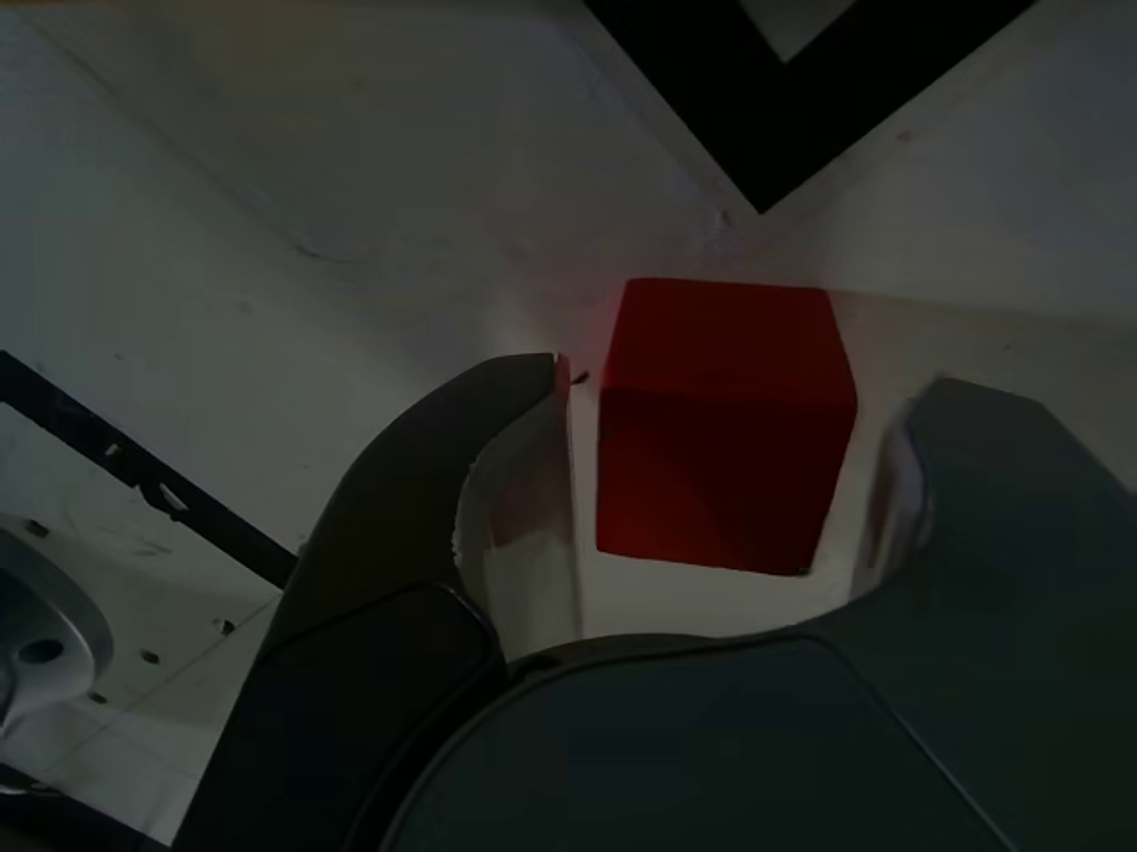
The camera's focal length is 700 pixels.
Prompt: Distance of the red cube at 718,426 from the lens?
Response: Approximately 11 centimeters.

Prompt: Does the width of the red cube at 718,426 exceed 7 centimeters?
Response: no

